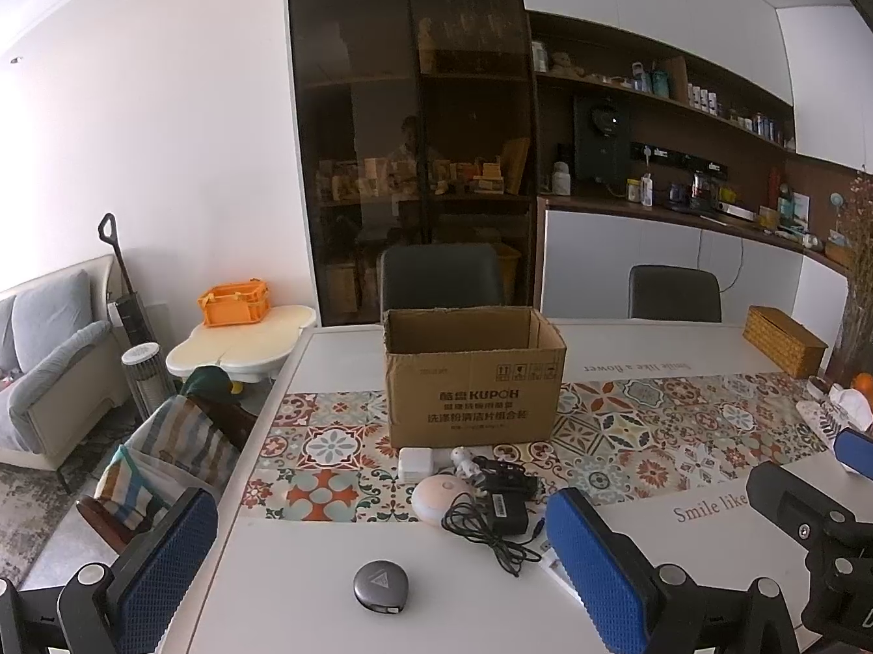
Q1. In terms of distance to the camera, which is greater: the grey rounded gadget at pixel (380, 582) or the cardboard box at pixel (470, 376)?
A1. The cardboard box

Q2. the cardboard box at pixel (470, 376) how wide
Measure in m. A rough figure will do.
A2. 0.23 metres

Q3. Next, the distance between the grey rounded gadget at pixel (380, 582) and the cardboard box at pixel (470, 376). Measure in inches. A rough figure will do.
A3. 10 inches

